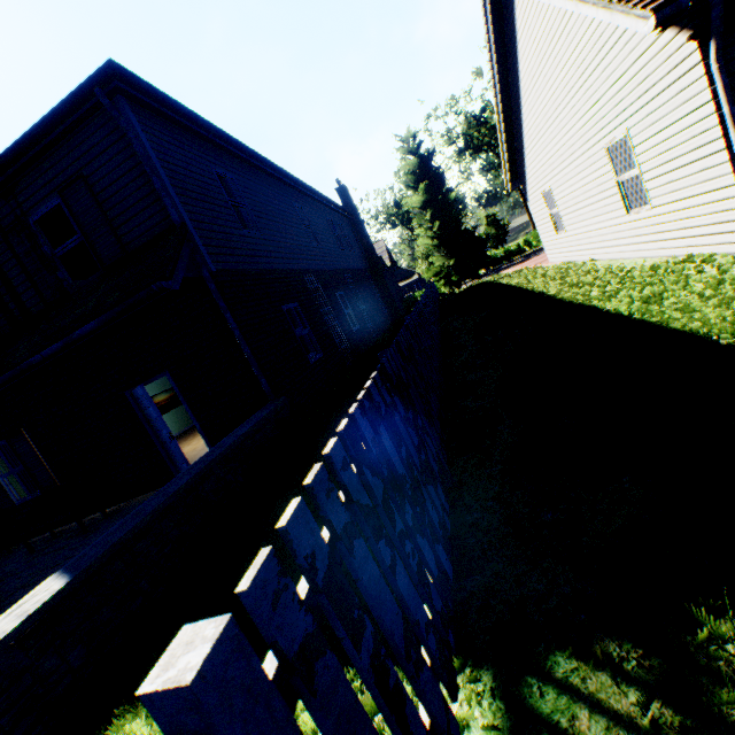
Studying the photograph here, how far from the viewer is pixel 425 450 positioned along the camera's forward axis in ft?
9.36

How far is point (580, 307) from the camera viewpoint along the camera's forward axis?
6.14 meters

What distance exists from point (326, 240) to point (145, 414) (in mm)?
10362

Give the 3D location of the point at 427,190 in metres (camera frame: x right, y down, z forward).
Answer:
(5.10, -15.01, 31.09)

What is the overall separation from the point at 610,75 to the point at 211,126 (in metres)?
8.08

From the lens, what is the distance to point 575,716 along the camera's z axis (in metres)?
1.46

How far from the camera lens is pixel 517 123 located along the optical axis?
12.0 m

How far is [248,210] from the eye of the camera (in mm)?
9469

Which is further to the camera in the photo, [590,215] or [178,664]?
[590,215]

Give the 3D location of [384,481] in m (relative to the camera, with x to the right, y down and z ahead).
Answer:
(0.08, 0.57, 1.82)

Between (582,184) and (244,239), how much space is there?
28.1 ft

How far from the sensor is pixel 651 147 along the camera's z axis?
21.0 feet

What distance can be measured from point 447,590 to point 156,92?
8862 millimetres

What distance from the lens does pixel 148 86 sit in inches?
255

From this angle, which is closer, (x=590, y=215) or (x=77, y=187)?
(x=77, y=187)

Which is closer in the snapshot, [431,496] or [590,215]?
[431,496]

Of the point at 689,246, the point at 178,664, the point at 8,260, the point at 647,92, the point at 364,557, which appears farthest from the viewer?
the point at 8,260

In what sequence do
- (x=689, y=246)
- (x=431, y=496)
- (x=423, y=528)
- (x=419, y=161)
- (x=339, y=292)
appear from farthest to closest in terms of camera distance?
(x=419, y=161), (x=339, y=292), (x=689, y=246), (x=431, y=496), (x=423, y=528)

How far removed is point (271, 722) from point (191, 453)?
38.0 feet

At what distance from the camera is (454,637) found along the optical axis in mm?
1802

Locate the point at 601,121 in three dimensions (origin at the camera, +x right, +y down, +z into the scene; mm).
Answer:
(4770, -5027, 7500)

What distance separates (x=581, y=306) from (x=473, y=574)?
5.34 m

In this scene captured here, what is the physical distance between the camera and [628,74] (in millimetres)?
6191
